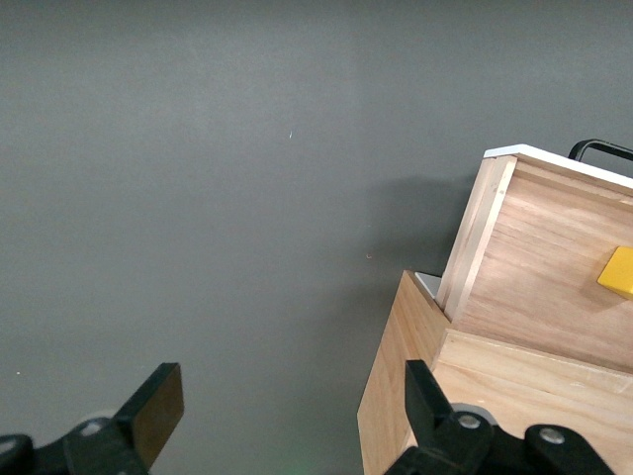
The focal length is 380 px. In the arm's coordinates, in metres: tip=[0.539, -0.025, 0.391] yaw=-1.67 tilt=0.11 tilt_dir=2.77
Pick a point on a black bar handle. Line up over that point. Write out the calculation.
Black bar handle: at (607, 147)
Where the gripper would land: (320, 231)
Error right in the picture ≈ 0.298 m
Error up in the picture ≈ 0.106 m
Picture right, in the arm's axes = (cos(yaw), sin(yaw)) = (cos(-1.67), sin(-1.67)) = (-0.099, -0.995)
Picture up, in the arm's axes = (-sin(yaw), cos(yaw)) = (0.995, -0.099)
Move = error right * picture right + error up * picture up = 0.298 * (-0.099, -0.995) + 0.106 * (0.995, -0.099) = (0.076, -0.307) m
Goal = tip + move = (0.539, -0.025) + (0.076, -0.307) = (0.615, -0.332) m
Distance to move = sqrt(0.076^2 + (-0.307)^2) = 0.316 m
Lined up before moving (within 0.02 m)? 0.316 >= 0.02, so no
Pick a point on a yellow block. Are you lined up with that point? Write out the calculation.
Yellow block: at (616, 277)
Where the gripper would land: (320, 231)
Error right in the picture ≈ 0.332 m
Error up in the picture ≈ -0.033 m
Picture right, in the arm's axes = (cos(yaw), sin(yaw)) = (cos(-1.67), sin(-1.67)) = (-0.099, -0.995)
Picture up, in the arm's axes = (-sin(yaw), cos(yaw)) = (0.995, -0.099)
Move = error right * picture right + error up * picture up = 0.332 * (-0.099, -0.995) + (-0.033) * (0.995, -0.099) = (-0.066, -0.327) m
Goal = tip + move = (0.539, -0.025) + (-0.066, -0.327) = (0.473, -0.352) m
Distance to move = sqrt((-0.066)^2 + (-0.327)^2) = 0.334 m
Lined up (within 0.02 m)? 0.334 >= 0.02, so no
